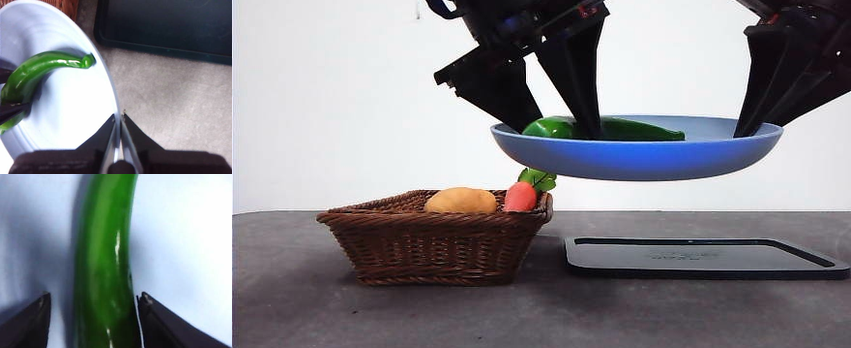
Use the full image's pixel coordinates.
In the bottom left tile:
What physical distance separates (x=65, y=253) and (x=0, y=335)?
0.070 m

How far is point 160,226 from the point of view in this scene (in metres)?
0.184

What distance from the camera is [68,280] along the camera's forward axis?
0.154 m

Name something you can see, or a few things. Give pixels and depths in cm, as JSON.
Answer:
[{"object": "pepper", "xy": [107, 269], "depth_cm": 12.8}]

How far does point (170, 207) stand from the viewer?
18.5cm

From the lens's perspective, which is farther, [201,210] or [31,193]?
[201,210]

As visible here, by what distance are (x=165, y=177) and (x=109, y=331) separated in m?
0.107

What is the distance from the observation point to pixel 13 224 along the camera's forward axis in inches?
5.65

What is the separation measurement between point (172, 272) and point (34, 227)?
0.293 ft

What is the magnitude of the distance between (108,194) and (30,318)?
0.217 ft

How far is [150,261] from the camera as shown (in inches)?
7.15

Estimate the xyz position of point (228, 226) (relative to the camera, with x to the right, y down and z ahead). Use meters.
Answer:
(0.074, -0.023, 0.196)

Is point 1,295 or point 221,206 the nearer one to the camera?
point 1,295

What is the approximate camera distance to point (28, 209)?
0.147 meters

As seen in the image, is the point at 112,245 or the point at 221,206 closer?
the point at 112,245

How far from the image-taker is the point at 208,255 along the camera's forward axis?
0.632 ft

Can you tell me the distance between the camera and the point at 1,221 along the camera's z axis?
0.456ft

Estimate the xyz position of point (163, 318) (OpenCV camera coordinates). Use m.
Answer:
(0.017, 0.020, 0.106)
